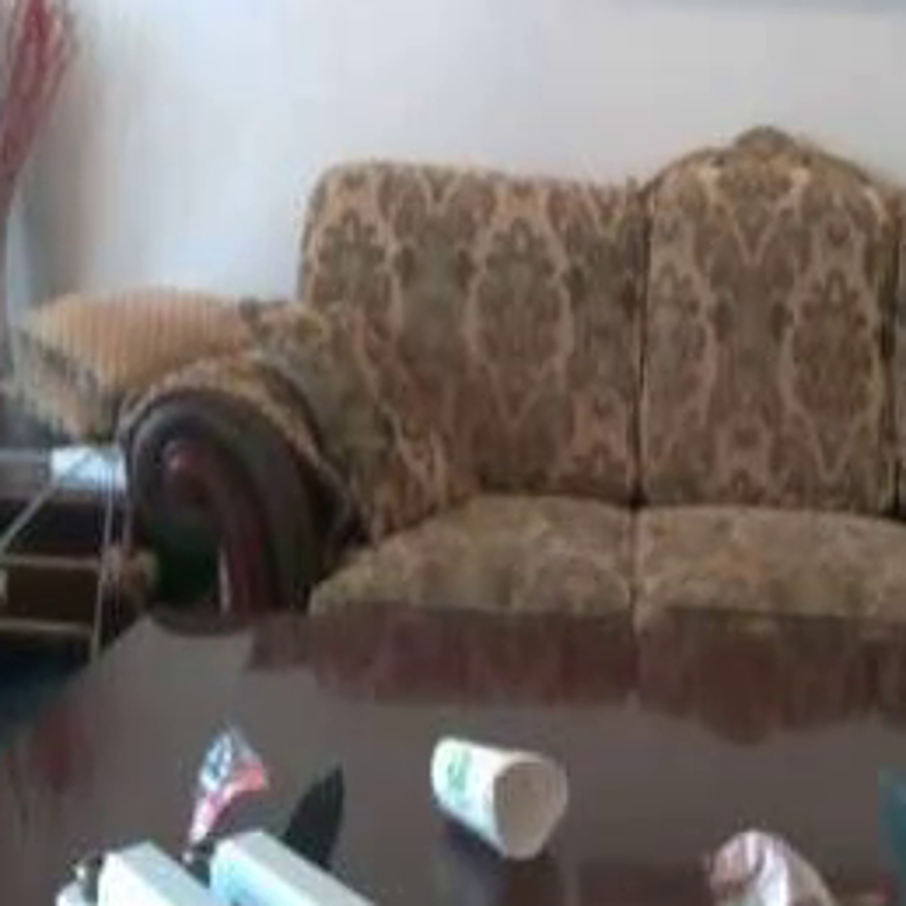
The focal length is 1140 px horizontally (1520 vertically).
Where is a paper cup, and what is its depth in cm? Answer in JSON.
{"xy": [498, 795], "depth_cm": 90.7}
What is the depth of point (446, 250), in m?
2.437
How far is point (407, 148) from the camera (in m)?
2.723
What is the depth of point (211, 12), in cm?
273.8
